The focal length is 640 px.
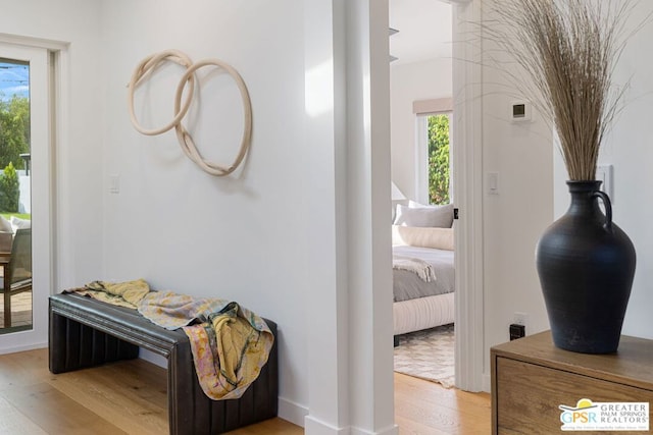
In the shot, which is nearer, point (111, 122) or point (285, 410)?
point (285, 410)

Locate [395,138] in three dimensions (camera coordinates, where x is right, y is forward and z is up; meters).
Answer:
(0.79, 7.40, 0.91)

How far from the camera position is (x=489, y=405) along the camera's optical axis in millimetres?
3014

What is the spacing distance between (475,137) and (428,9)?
2.02m

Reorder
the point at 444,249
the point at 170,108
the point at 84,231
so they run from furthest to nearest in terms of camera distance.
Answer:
1. the point at 444,249
2. the point at 84,231
3. the point at 170,108

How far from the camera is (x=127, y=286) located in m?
3.73

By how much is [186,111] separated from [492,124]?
1.54 m

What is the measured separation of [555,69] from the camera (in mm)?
1578

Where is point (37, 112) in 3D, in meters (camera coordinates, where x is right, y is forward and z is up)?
(-1.89, 4.20, 0.69)

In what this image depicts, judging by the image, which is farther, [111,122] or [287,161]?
[111,122]

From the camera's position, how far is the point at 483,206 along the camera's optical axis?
3.21 meters

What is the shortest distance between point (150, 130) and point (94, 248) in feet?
3.85

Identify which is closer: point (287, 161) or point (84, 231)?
point (287, 161)

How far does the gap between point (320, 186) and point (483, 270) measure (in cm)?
112

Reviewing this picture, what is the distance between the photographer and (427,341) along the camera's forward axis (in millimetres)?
4367

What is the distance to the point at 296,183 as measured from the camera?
280 centimetres

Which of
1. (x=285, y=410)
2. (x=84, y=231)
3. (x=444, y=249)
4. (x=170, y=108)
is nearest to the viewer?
(x=285, y=410)

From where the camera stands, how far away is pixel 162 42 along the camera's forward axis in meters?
3.65

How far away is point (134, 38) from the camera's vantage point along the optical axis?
3930 millimetres

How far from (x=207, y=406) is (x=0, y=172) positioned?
2.36 m

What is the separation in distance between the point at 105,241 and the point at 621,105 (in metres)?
3.48

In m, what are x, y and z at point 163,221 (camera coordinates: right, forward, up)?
(-0.93, 3.69, -0.02)

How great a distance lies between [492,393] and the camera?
5.32 feet
